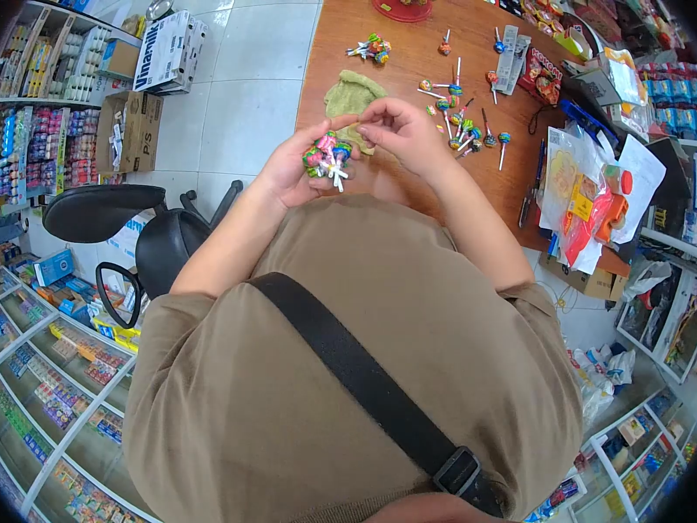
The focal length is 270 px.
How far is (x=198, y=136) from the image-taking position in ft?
3.81

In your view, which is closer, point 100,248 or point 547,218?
point 547,218

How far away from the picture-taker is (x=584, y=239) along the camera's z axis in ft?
1.40

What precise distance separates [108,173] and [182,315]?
4.829 ft

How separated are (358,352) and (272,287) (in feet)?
0.26

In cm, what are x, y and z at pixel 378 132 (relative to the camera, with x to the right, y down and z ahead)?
(3.3, -13.8, 26.4)

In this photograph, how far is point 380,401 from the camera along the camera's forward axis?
0.14 m

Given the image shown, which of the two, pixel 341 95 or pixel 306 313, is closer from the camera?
pixel 306 313

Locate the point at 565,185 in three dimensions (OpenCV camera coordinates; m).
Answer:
(0.451, -0.149, 0.400)

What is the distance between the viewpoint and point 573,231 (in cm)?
42.3

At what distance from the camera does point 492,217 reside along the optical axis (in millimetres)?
293

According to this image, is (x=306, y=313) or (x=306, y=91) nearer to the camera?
(x=306, y=313)

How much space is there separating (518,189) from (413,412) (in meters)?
0.56

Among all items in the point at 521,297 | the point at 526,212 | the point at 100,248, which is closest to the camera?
the point at 521,297

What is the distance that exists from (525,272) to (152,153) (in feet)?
5.39

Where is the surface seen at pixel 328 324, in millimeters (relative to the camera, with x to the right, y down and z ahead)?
(-12, 39, 164)

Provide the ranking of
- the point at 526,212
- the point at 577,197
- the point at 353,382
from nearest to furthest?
the point at 353,382, the point at 577,197, the point at 526,212

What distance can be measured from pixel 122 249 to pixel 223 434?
1.71 metres

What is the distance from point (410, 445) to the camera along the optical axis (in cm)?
11.8

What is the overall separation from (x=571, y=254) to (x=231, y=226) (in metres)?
0.63

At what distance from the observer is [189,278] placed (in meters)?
0.29

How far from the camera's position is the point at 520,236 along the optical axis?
1.796 feet

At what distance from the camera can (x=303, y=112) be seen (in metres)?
0.45
